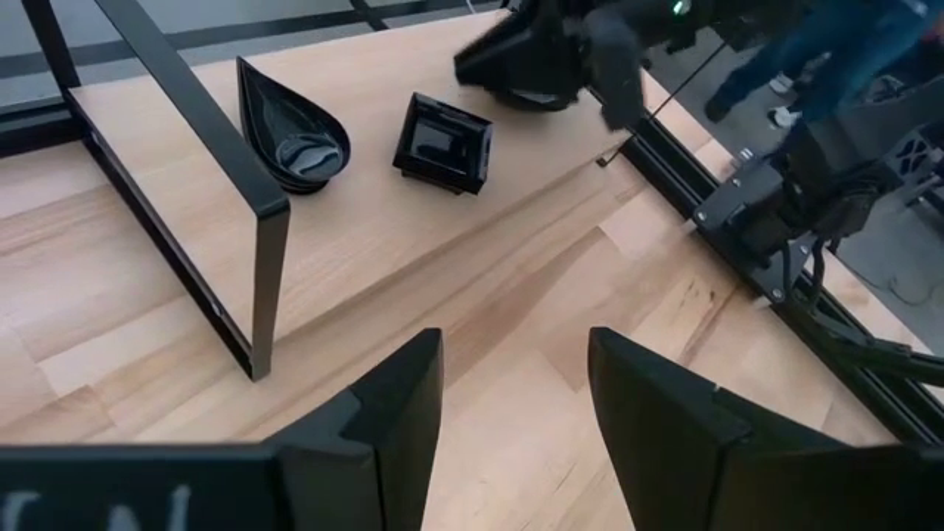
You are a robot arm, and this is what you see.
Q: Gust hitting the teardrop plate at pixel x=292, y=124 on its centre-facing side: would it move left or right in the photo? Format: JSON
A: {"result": "left"}
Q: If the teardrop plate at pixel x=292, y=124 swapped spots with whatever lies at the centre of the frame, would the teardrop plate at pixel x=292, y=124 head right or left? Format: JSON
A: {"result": "right"}
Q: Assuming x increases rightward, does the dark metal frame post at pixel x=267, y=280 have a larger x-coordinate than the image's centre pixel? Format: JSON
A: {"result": "no"}
